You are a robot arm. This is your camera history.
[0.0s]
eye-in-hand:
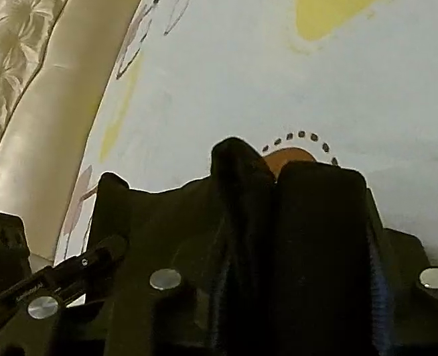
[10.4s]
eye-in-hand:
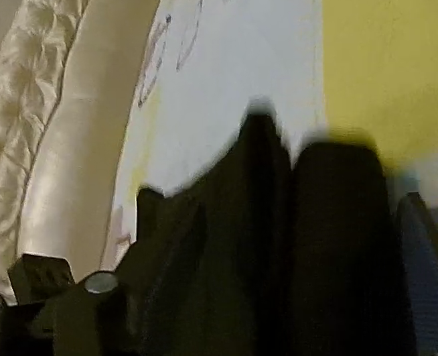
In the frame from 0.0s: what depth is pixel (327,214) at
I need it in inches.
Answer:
4.0 inches
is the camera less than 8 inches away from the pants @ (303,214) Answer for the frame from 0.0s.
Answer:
yep
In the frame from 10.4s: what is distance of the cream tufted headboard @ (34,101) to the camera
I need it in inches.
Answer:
48.9 inches
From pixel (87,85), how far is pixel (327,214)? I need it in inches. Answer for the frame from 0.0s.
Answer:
50.6 inches
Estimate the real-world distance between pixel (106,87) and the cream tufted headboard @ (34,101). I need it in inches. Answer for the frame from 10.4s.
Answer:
10.0 inches
